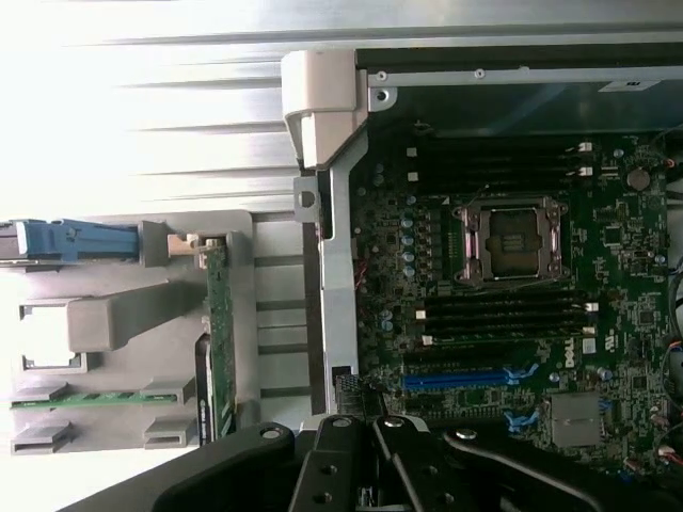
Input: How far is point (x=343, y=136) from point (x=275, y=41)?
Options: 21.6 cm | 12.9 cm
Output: 21.6 cm
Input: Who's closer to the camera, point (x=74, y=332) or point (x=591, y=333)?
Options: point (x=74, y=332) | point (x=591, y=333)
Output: point (x=74, y=332)
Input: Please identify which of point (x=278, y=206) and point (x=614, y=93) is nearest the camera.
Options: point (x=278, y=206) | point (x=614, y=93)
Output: point (x=614, y=93)
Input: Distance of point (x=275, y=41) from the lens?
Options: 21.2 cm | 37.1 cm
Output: 37.1 cm
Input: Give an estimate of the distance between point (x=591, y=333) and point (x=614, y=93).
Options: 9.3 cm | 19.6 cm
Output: 19.6 cm
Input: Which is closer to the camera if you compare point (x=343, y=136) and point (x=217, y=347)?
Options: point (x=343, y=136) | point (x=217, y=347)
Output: point (x=343, y=136)
